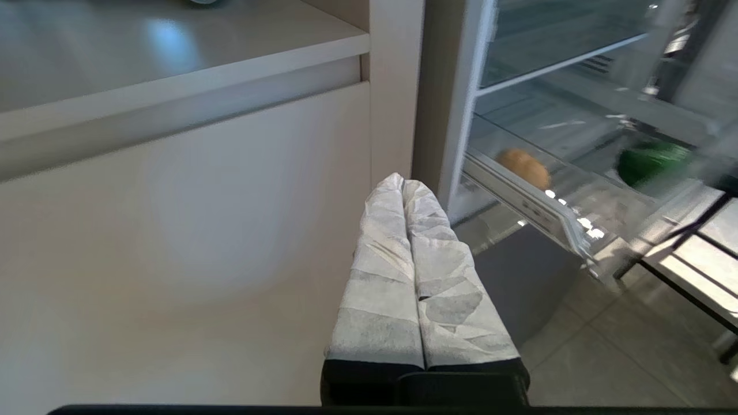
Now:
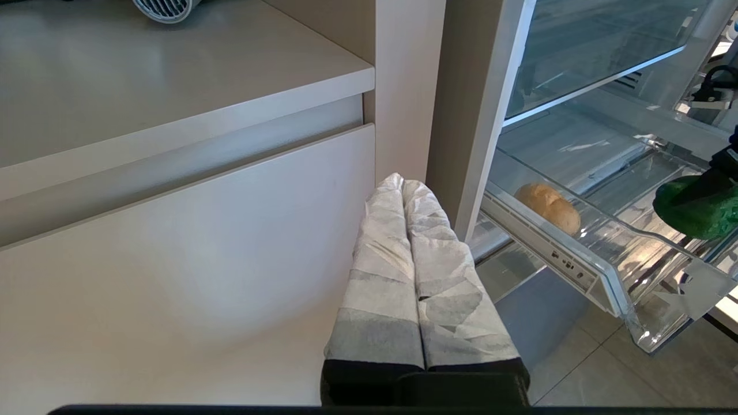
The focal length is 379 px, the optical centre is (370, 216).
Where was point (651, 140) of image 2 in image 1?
[624, 120]
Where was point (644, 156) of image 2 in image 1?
[619, 136]
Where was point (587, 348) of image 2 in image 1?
[575, 326]
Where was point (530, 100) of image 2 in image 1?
[502, 72]
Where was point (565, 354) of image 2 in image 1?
[554, 332]
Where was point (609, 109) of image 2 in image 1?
[584, 92]
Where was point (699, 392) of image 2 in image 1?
[679, 365]
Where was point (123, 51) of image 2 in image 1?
[166, 23]
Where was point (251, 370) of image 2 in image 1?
[264, 302]
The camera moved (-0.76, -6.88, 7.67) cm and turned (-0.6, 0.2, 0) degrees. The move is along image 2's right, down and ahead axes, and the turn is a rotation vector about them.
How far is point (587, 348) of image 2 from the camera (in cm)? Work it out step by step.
In image 1: (575, 326)
Lens distortion: small
Corrected for the turn = (575, 326) rotated by (0.6, -0.2, 0) degrees = (573, 322)
Shift in y = 322 − 348 = -26 px
Pixels from centre = 322 − 216 = 106 px
Depth = (focal length × move down − pixels from centre × move ahead) ÷ shift = (379 × (-6.88) − 106 × 7.67) ÷ (-26) = (-2607.52 − 813.02) ÷ (-26) = -3420.54 ÷ (-26) = 131.6 cm
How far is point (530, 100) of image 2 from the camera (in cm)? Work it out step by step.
In image 1: (502, 72)
Lens distortion: small
Corrected for the turn = (502, 72) rotated by (0.6, -0.2, 0) degrees = (501, 68)
Shift in y = 68 − 100 = -32 px
Pixels from centre = 68 − 216 = -148 px
Depth = (focal length × move down − pixels from centre × move ahead) ÷ shift = (379 × (-6.88) − (-148) × 7.67) ÷ (-32) = (-2607.52 − (-1135.16)) ÷ (-32) = -1472.36 ÷ (-32) = 46.0 cm
